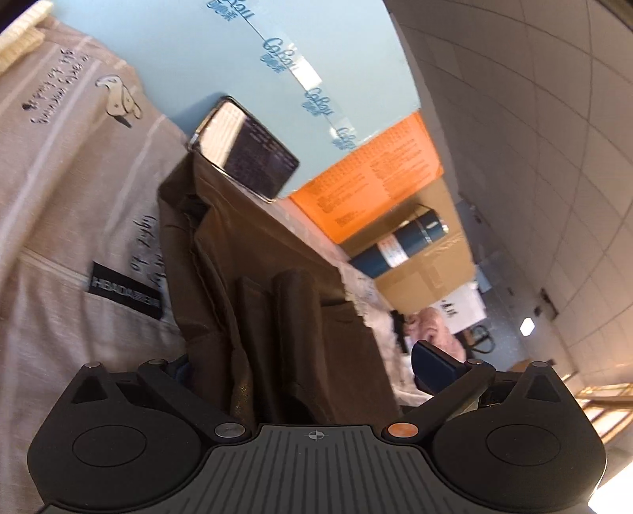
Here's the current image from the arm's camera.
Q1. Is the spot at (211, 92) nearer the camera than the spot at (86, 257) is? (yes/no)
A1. no

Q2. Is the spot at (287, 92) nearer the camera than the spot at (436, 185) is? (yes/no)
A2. yes

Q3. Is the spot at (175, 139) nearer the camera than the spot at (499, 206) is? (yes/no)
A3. yes

